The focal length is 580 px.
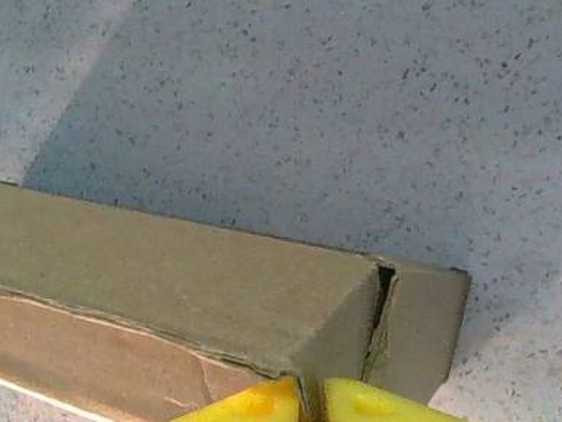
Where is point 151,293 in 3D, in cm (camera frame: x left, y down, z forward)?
(2.7, 1.7, 12.1)

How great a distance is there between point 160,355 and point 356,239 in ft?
0.620

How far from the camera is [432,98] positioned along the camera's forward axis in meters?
0.281

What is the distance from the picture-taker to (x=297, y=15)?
1.034 ft

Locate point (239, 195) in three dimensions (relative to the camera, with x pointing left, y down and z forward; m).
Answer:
(0.022, -0.009, 0.314)

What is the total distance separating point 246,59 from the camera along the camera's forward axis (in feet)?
1.063

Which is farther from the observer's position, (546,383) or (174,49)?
(174,49)

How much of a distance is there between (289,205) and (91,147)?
0.138 meters

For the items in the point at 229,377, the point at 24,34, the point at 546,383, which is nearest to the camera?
the point at 229,377

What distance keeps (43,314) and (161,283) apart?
0.025 metres

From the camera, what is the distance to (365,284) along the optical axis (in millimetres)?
123

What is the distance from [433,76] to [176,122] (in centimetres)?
14.8

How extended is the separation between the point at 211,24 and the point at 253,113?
6.5cm

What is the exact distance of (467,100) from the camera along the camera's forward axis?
10.78 inches

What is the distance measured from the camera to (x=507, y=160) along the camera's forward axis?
0.263 m

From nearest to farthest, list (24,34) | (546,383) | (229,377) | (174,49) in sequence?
(229,377)
(546,383)
(174,49)
(24,34)

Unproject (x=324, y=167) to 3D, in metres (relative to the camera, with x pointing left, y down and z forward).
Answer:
(-0.023, -0.023, 0.298)

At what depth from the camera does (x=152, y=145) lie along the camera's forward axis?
34.0cm

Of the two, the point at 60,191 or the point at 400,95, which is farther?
the point at 60,191

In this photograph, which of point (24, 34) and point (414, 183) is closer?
point (414, 183)

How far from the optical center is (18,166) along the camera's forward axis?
1.243ft

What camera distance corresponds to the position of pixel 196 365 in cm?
10.3
